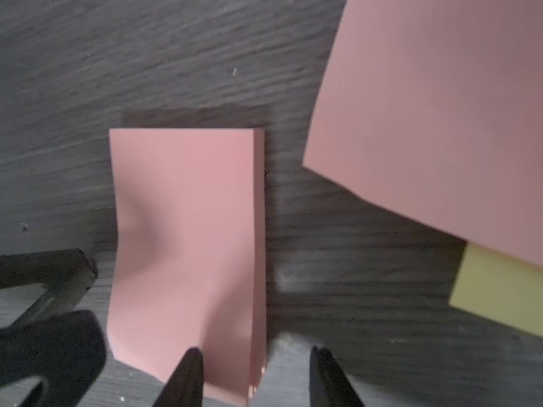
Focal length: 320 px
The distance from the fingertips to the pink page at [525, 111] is 90 millimetres.
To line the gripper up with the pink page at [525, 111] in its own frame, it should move 56 millimetres to the right and 70 millimetres up.
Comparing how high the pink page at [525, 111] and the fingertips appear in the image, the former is higher.
